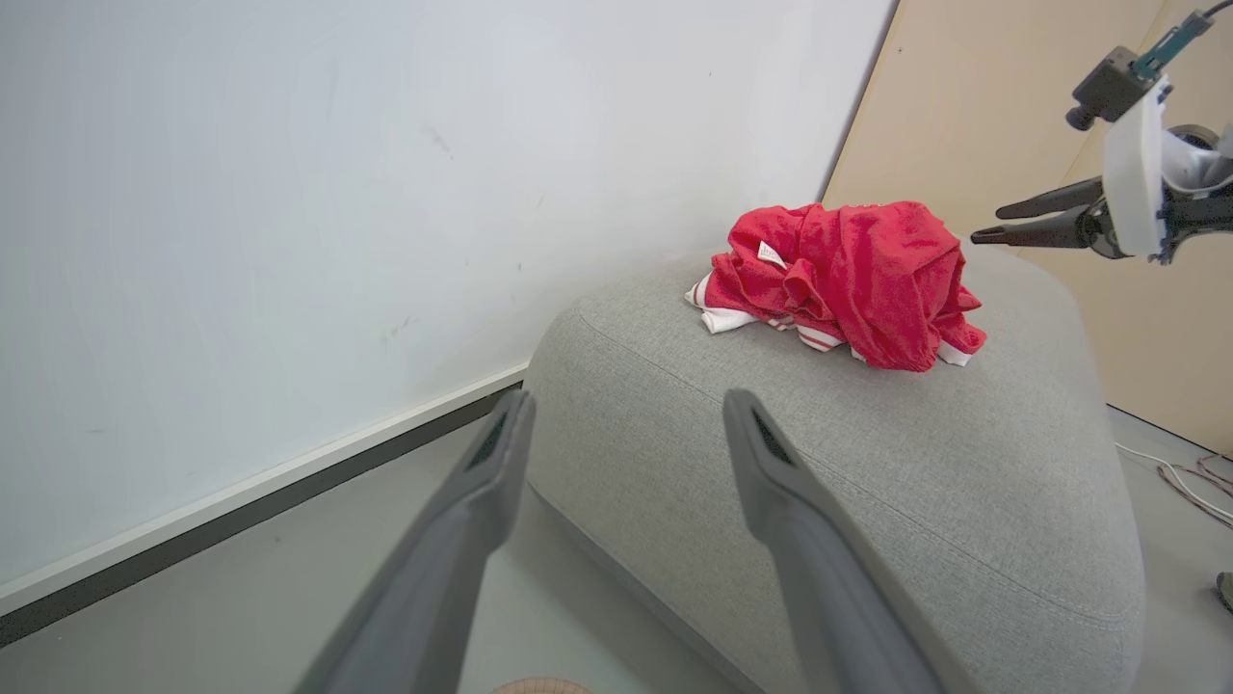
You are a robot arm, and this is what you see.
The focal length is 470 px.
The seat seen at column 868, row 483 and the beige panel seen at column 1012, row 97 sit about 136.4cm from each other.
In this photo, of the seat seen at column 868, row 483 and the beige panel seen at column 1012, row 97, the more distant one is the beige panel.
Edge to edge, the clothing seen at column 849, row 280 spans 13.2cm.
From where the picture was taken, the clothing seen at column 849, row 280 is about 39.1cm away.
